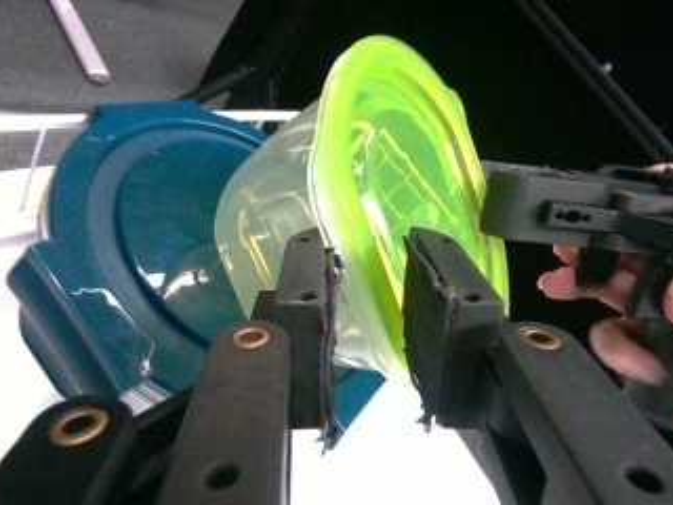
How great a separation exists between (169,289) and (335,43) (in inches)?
52.71

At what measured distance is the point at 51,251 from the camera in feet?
0.420

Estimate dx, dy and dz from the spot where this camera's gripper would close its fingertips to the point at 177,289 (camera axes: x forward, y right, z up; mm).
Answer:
(33, -58, -4)

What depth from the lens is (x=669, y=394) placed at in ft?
0.681

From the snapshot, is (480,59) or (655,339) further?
(480,59)

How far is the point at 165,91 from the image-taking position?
1646 mm

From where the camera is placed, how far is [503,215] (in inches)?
6.60

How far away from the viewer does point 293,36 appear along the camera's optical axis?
1321 millimetres

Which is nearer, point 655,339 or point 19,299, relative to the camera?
point 19,299

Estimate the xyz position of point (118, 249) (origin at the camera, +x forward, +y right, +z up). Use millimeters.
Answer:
(143, -69, 1)

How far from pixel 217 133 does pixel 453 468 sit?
1.704 ft

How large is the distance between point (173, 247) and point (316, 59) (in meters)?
1.339

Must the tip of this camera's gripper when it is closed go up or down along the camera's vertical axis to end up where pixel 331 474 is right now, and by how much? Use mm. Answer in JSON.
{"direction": "down", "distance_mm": 215}

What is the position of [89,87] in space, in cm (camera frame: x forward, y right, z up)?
(142.9, -78.7, 52.6)

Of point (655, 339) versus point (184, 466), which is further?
point (655, 339)

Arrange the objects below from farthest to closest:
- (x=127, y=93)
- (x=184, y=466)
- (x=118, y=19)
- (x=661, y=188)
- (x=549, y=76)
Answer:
1. (x=118, y=19)
2. (x=127, y=93)
3. (x=549, y=76)
4. (x=661, y=188)
5. (x=184, y=466)

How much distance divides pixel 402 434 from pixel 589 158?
0.843m

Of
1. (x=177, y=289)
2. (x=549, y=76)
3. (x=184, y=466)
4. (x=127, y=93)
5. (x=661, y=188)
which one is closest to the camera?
(x=184, y=466)

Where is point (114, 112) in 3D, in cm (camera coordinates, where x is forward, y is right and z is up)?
(17.6, -8.7, 5.5)

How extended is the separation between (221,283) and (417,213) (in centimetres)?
7.9

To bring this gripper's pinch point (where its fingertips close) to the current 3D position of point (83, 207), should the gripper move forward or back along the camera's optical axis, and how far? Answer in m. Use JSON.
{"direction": "forward", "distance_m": 0.030}

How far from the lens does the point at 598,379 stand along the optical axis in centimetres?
6.0

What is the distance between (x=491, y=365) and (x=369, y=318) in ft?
0.127

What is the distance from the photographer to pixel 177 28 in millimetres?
1939

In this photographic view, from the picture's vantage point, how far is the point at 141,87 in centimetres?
158.6

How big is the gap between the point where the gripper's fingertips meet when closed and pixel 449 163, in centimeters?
8.4

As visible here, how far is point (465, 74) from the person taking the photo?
1.180 metres
